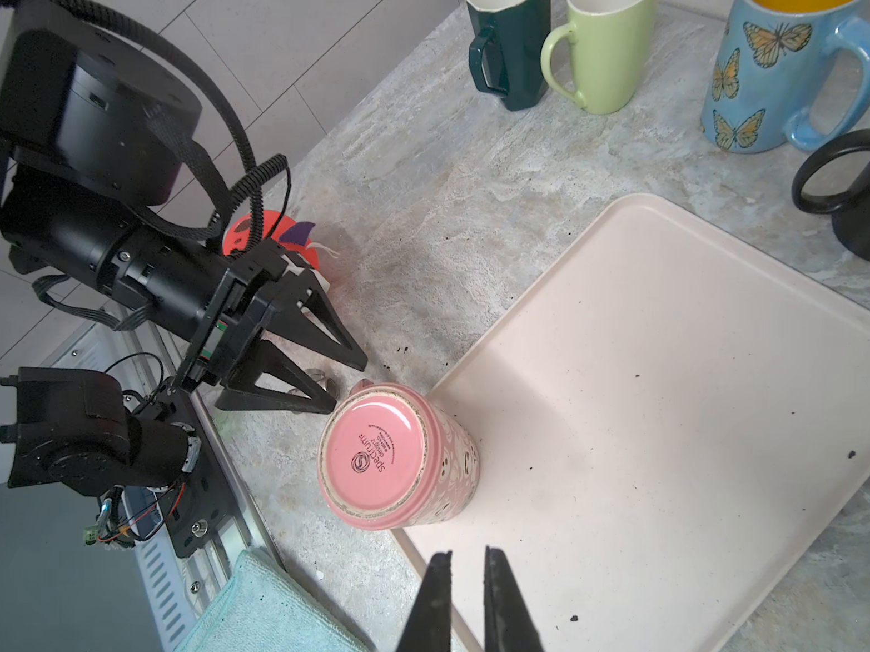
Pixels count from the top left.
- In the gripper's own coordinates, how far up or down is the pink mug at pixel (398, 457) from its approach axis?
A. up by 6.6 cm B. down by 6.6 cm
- B. down by 6.6 cm
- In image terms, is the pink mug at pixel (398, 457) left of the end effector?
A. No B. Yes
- B. Yes
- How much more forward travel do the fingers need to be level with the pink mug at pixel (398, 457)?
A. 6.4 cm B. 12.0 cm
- B. 12.0 cm
